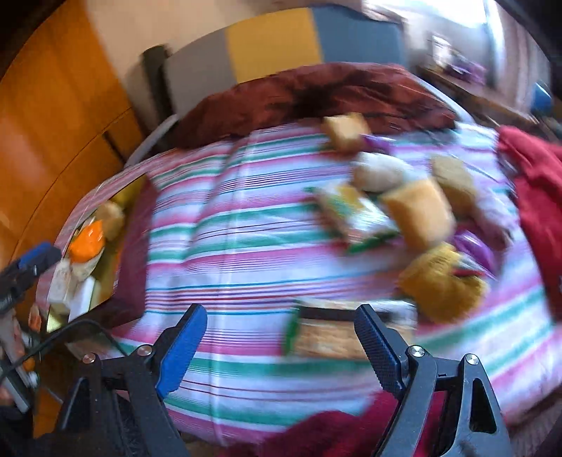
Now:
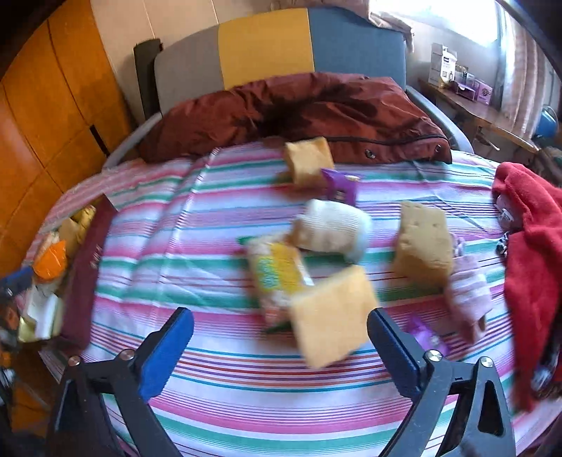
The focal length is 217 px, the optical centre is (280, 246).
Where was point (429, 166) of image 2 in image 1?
[441, 134]
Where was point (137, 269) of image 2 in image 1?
[197, 230]
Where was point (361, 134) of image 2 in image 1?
[384, 110]
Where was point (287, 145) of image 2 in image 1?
[327, 119]
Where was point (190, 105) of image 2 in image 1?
[231, 91]
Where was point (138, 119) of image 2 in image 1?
[149, 126]
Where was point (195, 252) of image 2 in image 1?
[263, 204]
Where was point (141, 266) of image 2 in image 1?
[202, 226]
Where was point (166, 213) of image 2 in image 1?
[220, 182]
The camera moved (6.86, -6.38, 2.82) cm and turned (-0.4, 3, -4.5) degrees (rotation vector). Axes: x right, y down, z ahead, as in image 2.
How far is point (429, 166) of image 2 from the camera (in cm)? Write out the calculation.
Same point in image 1: (441, 134)
Lens distortion: too large to triangulate
Depth ~ 28.1 cm
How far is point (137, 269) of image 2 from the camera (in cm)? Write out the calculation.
Same point in image 1: (197, 230)
Lens distortion: too large to triangulate
Depth ~ 24.3 cm
